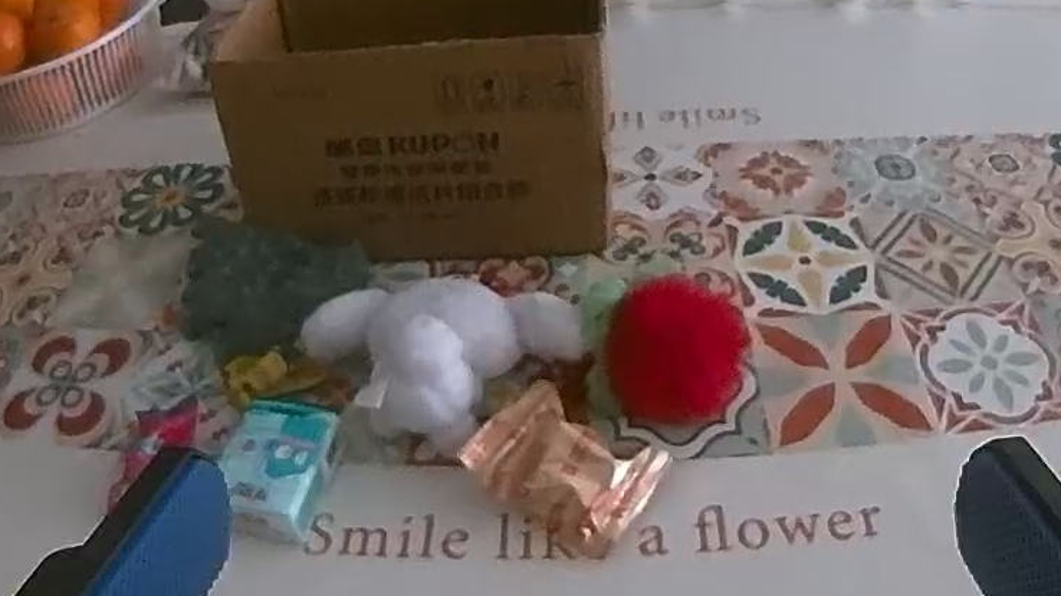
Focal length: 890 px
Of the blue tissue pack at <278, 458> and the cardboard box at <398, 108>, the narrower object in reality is the blue tissue pack.
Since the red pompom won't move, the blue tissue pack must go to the right in the image to meet it.
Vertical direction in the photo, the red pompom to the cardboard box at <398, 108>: up.
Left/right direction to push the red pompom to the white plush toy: left.
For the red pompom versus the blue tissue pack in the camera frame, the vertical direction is up.
